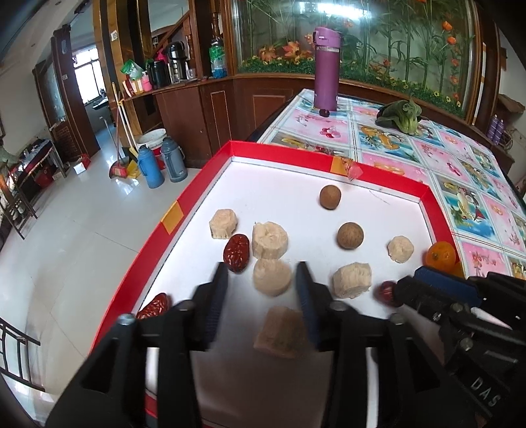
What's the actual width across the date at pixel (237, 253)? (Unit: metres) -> Close to 0.019 metres.
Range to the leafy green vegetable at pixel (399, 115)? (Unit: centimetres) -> Estimated at 33.8 centimetres.
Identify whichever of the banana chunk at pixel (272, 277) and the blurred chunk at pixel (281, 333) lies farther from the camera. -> The banana chunk is more distant.
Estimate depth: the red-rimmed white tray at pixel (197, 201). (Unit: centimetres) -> The red-rimmed white tray at pixel (197, 201) sits about 18.9 centimetres away.
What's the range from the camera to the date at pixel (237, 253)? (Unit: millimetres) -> The date at pixel (237, 253) sits about 141 millimetres away.
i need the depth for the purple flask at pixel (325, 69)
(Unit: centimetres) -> It's about 36.7 centimetres away.
